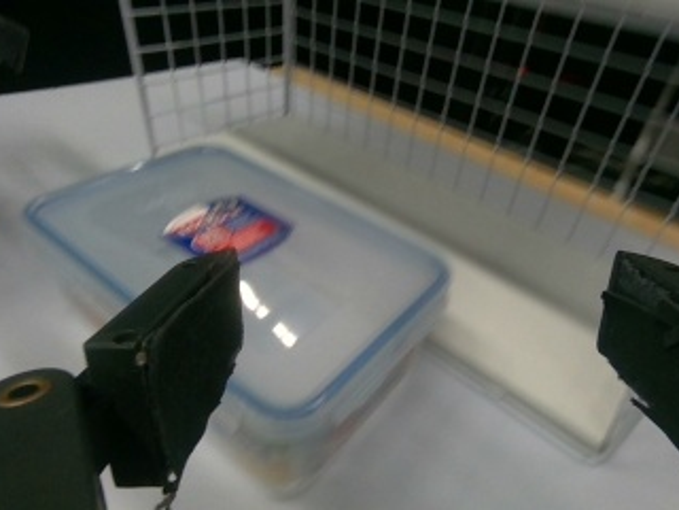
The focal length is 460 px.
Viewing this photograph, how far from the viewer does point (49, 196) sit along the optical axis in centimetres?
24.6

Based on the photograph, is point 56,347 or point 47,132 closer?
point 56,347

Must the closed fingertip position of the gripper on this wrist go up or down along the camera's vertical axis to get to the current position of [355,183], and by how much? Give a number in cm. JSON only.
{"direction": "up", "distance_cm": 6.6}

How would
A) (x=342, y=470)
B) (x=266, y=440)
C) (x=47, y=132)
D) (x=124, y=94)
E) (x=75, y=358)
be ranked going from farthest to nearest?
1. (x=124, y=94)
2. (x=47, y=132)
3. (x=75, y=358)
4. (x=342, y=470)
5. (x=266, y=440)

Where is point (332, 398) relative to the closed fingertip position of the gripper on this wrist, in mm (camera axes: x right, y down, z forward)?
(-20, 42, 46)

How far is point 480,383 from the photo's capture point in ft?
0.80

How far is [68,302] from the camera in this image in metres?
0.28

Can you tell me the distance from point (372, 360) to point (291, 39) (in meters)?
0.38

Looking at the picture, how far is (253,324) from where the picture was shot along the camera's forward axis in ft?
0.60

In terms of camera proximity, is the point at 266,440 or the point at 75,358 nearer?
the point at 266,440

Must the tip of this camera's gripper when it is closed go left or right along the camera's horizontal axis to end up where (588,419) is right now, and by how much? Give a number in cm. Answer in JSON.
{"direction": "right", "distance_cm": 10.6}

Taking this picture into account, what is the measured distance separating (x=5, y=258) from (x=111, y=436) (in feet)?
0.99

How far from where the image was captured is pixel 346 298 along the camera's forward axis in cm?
19.9

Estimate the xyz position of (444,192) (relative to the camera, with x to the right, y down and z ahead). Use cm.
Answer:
(9.0, -5.4, 38.9)

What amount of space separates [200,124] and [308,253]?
1.039 ft

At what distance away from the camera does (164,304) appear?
73 millimetres

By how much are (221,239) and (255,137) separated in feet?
0.83

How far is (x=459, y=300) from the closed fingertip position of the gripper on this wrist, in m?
0.18

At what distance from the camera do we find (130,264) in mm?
207

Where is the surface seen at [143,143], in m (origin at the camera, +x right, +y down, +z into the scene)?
(-0.184, -0.105, 0.448)

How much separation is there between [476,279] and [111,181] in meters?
0.23

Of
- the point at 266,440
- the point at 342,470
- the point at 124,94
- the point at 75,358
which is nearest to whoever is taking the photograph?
the point at 266,440

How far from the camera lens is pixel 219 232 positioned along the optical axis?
0.740ft

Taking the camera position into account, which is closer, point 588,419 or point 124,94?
point 588,419

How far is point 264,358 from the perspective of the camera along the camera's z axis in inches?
6.70

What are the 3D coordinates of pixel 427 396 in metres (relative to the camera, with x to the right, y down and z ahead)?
(0.047, 0.075, 0.243)

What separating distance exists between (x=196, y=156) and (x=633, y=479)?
0.961ft
